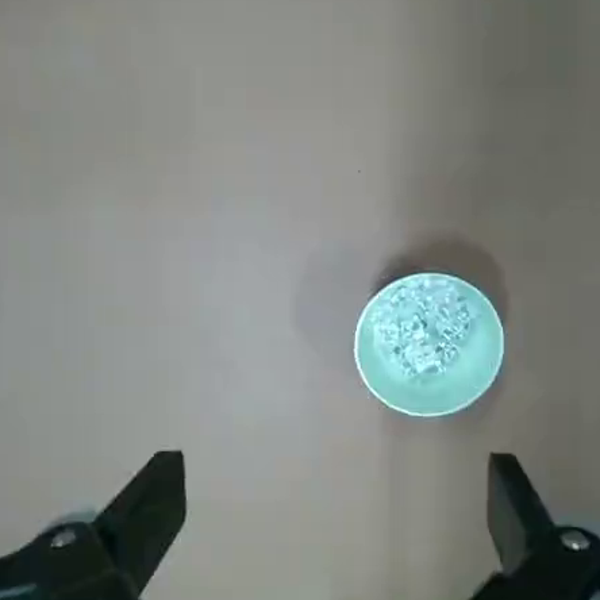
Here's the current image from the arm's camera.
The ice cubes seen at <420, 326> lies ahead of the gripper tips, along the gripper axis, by 35.3 centimetres.
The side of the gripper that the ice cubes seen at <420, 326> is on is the right.
